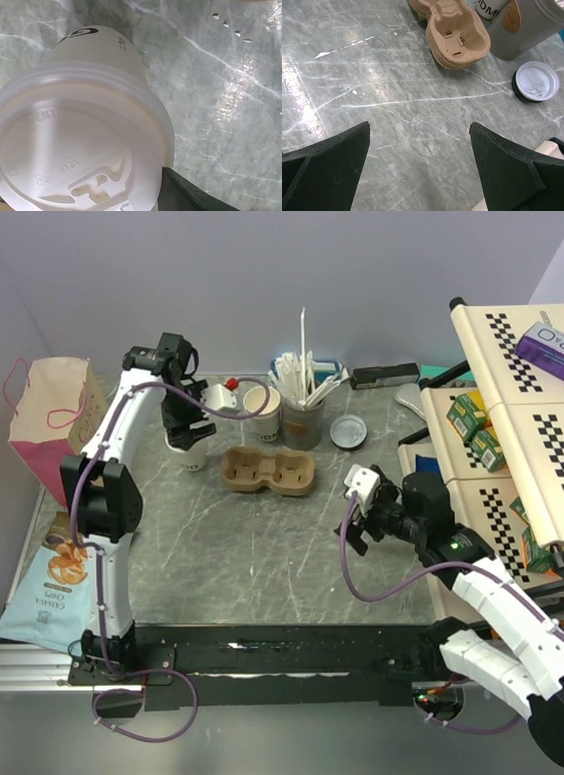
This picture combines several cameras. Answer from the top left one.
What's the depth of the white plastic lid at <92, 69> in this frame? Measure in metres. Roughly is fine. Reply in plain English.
Its depth is about 0.13 m.
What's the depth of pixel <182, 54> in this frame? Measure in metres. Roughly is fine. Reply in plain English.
Its depth is about 0.26 m.
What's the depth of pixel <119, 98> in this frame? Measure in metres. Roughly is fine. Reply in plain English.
Its depth is about 0.13 m.
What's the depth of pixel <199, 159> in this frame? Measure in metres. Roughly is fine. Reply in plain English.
Its depth is about 0.31 m.
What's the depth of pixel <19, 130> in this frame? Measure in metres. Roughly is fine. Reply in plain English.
Its depth is about 0.13 m.
